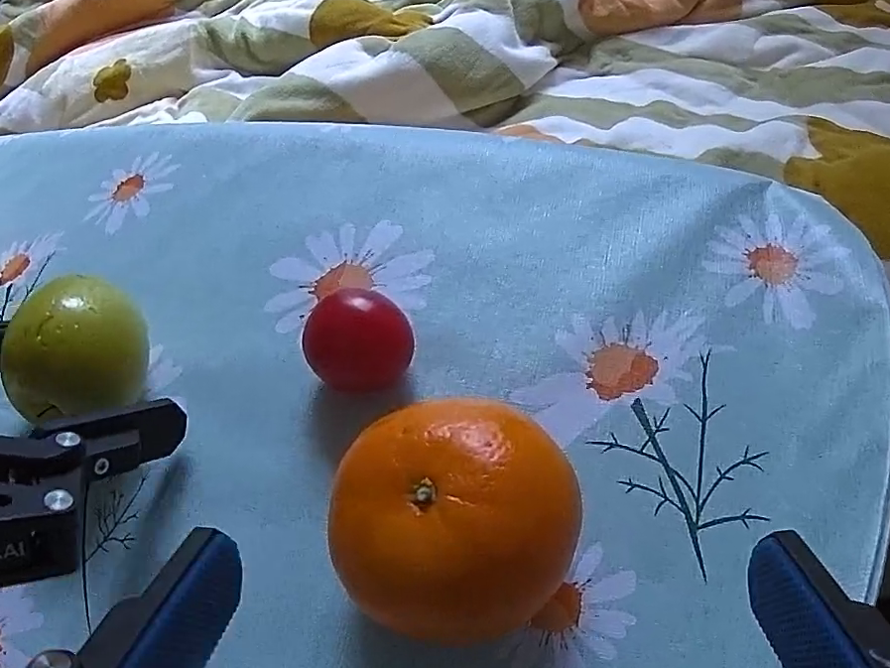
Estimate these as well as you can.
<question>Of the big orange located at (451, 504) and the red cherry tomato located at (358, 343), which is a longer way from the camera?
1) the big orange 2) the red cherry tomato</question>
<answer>2</answer>
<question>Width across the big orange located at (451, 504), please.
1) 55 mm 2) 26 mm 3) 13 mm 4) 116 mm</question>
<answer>1</answer>
